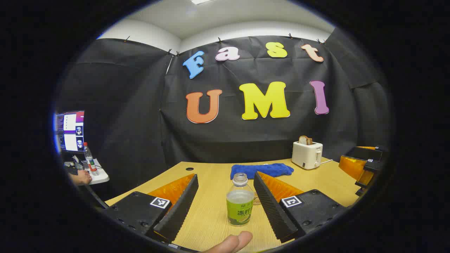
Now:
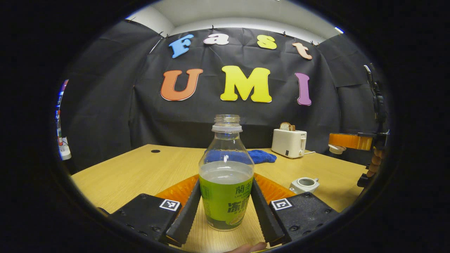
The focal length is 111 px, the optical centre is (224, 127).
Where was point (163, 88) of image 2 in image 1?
[188, 111]
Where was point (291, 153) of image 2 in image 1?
[307, 165]
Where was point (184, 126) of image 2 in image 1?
[213, 145]
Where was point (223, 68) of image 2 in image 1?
[240, 87]
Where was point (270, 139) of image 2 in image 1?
[291, 151]
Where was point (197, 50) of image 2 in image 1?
[211, 68]
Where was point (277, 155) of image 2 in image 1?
[296, 166]
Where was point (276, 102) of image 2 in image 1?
[295, 115]
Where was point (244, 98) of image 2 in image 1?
[263, 116]
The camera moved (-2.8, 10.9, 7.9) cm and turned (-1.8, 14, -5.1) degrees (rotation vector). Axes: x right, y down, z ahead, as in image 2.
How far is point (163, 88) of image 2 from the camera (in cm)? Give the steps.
Match in image 1: (188, 111)
Lens distortion: too large to triangulate
Depth: about 63.3 cm
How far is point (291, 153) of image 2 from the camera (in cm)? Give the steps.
Match in image 1: (307, 165)
Lens distortion: too large to triangulate
Depth: about 48.0 cm
